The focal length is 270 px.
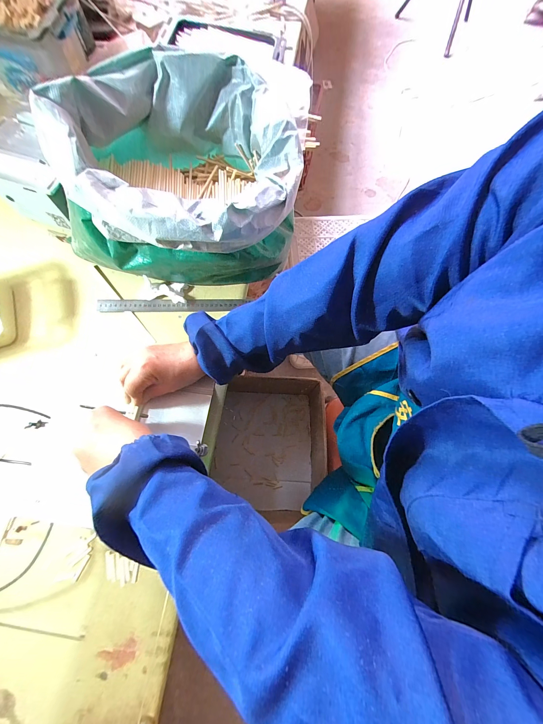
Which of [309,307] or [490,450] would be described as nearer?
[490,450]

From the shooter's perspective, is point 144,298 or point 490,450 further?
point 144,298

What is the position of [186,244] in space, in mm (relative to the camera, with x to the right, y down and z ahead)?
(-133, -183, 414)

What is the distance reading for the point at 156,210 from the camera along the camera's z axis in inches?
15.11

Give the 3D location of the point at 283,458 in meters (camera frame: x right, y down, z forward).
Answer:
(0.037, 0.294, 0.809)

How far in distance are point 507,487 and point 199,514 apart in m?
0.22

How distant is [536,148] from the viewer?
175mm

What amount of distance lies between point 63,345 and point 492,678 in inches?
26.56

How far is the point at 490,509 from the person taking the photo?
163mm

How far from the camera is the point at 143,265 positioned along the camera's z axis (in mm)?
502

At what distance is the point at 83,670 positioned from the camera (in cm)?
37.4

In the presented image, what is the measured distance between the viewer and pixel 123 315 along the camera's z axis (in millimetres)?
544

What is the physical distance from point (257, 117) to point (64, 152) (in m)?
0.30

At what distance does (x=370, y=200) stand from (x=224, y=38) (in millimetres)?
1073

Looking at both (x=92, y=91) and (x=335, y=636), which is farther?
(x=92, y=91)

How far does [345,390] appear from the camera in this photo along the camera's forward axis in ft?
1.71

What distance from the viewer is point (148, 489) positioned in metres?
0.24

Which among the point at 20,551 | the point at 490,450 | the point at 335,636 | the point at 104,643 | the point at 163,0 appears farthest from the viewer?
the point at 163,0

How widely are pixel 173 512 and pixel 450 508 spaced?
213mm

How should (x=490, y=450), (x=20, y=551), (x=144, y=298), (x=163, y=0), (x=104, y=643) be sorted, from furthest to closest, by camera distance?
(x=163, y=0), (x=144, y=298), (x=104, y=643), (x=20, y=551), (x=490, y=450)

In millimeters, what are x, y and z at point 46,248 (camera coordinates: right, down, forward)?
(-487, -245, 576)

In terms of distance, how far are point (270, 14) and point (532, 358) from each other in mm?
1326

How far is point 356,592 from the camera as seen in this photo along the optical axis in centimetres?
16.4
